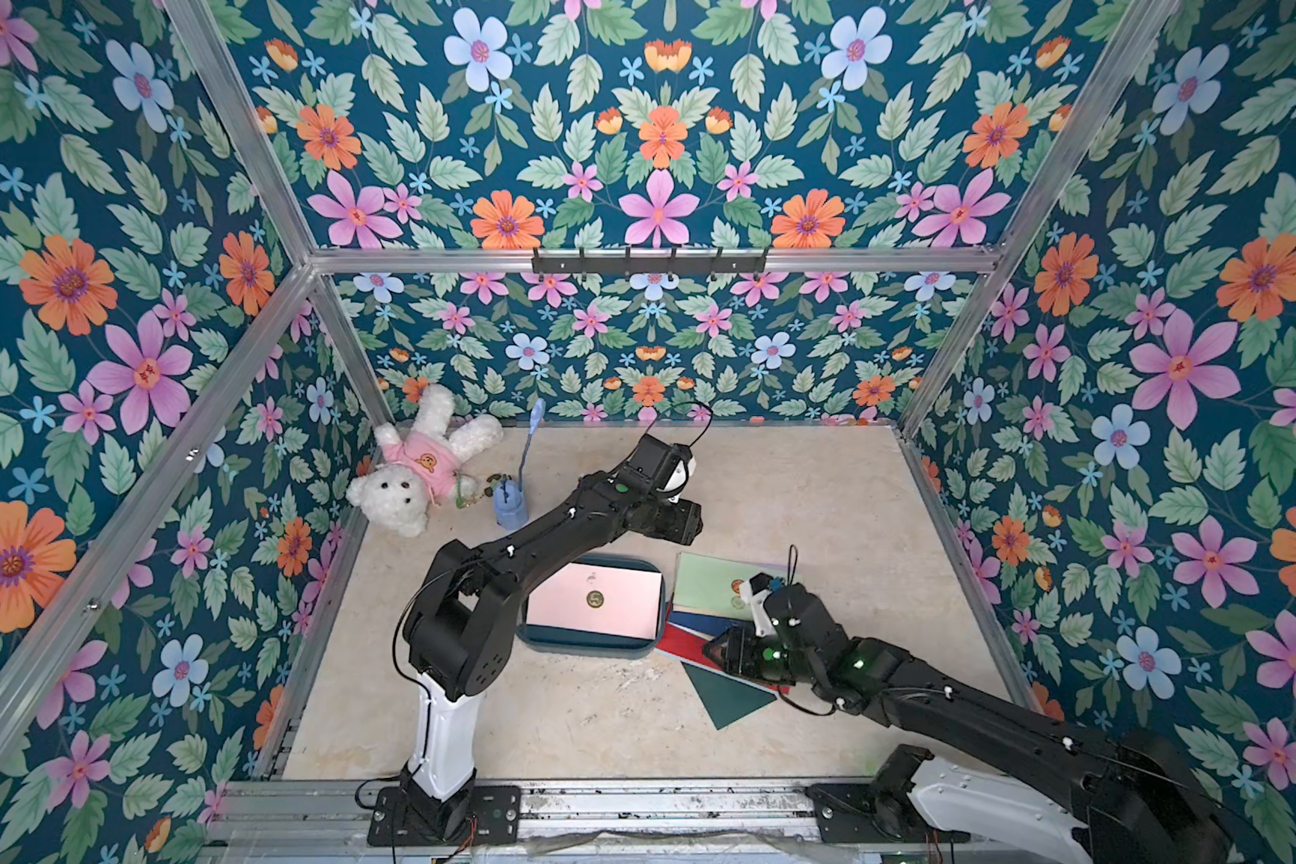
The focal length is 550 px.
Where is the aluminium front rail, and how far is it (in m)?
(267, 839), 0.771 m
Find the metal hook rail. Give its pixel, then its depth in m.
(581, 265), 0.933 m
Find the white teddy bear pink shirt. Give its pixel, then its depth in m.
(414, 471), 1.032 m
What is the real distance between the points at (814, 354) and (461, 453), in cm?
74.9
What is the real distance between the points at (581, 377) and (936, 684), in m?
0.847
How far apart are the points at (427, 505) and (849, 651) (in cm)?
77.6
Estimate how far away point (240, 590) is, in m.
0.821
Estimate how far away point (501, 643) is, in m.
0.526
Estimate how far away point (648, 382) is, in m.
1.177
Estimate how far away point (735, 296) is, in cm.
102.5
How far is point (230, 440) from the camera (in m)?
0.792
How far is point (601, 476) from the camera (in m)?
0.693
